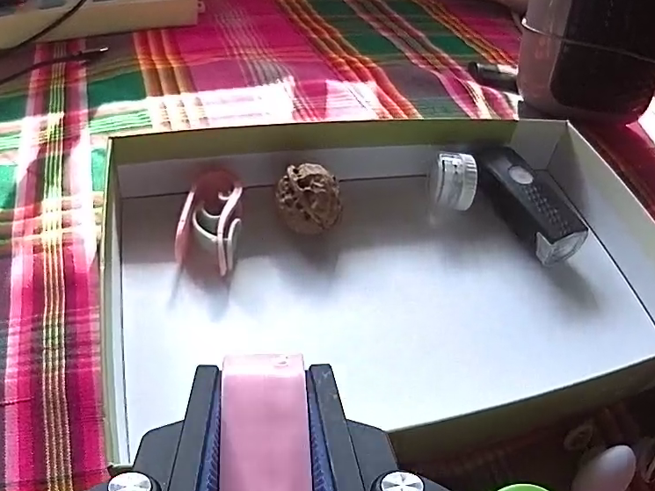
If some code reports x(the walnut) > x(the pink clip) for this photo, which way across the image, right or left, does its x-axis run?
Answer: right
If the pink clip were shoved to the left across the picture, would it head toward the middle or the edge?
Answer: the edge
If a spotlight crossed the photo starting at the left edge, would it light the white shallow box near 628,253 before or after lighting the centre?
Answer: after
